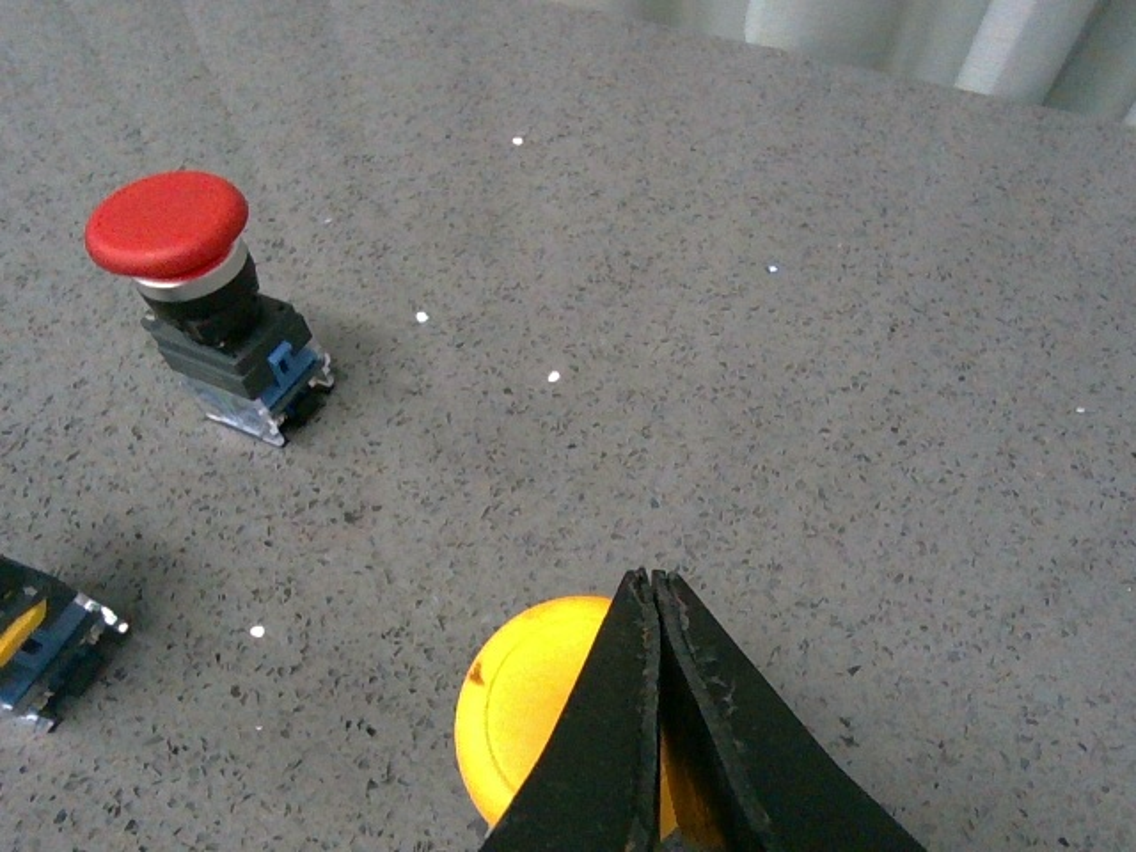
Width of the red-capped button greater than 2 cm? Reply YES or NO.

YES

